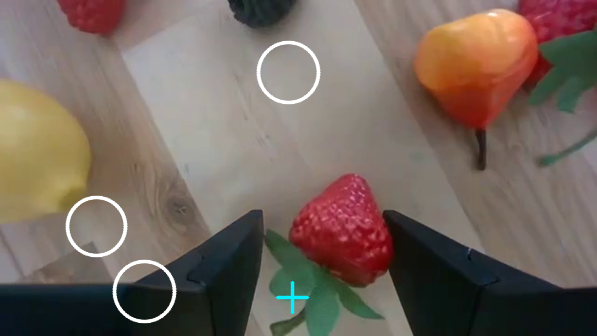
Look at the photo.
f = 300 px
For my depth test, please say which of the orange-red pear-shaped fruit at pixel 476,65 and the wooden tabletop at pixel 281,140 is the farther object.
the wooden tabletop
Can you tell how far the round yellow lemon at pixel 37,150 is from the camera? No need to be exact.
about 9 centimetres
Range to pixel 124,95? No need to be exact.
about 11 centimetres
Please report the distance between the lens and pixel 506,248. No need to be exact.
about 11 centimetres
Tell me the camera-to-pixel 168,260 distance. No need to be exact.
about 11 centimetres
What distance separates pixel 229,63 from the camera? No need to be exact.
about 11 centimetres
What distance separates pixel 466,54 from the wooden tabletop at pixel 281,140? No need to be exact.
about 6 centimetres
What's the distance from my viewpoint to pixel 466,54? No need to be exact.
about 8 centimetres
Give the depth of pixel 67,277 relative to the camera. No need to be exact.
about 12 centimetres
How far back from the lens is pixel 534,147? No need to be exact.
about 10 centimetres
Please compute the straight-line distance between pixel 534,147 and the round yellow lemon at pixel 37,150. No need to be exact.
about 16 centimetres
